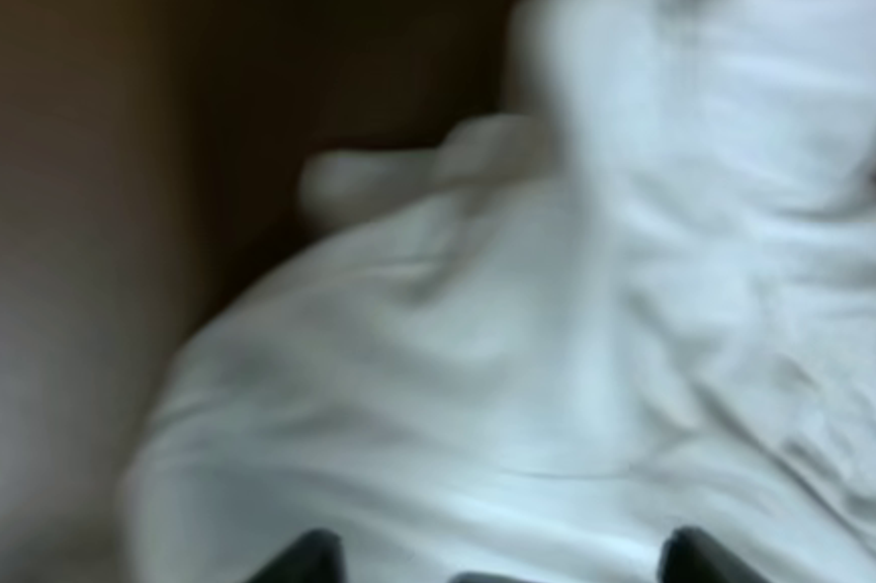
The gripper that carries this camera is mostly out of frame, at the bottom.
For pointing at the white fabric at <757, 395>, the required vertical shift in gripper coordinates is down.
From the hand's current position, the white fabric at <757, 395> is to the right.
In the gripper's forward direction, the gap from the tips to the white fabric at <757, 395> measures 7.3in.
